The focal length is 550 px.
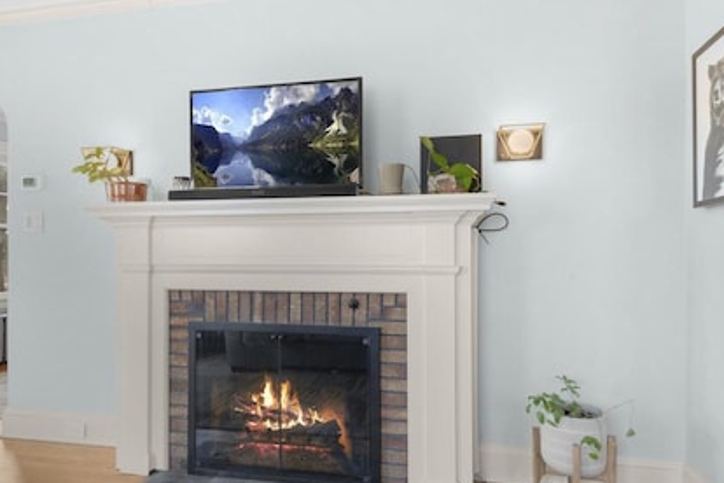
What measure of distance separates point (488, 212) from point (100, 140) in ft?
7.21

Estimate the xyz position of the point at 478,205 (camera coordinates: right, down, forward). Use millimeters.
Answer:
(488, -146, 2341)

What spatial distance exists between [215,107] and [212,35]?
48 centimetres

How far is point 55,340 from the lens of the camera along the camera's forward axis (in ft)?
10.4

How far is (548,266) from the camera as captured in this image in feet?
8.54

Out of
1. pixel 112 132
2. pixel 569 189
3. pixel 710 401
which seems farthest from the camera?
pixel 112 132

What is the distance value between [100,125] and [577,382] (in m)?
2.89

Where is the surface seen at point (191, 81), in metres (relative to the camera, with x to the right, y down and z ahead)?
(-0.93, -0.86, 3.05)

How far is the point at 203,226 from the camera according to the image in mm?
2709

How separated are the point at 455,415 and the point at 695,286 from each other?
117 cm

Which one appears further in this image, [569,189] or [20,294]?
[20,294]

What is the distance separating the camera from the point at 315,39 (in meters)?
2.90

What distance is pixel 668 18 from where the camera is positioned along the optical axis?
2536mm

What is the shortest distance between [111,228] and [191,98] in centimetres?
88

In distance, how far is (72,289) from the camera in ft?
10.4

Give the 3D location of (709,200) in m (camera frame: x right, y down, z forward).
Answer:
(1.34, -0.15, 2.16)

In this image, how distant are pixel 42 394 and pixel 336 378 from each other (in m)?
1.89

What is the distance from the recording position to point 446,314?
7.96ft

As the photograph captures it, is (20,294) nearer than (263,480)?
No

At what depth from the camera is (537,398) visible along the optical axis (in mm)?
2404

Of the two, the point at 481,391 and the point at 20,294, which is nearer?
the point at 481,391

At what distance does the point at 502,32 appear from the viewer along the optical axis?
8.82 feet

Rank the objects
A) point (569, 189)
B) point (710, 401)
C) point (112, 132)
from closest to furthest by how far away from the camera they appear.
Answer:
point (710, 401), point (569, 189), point (112, 132)
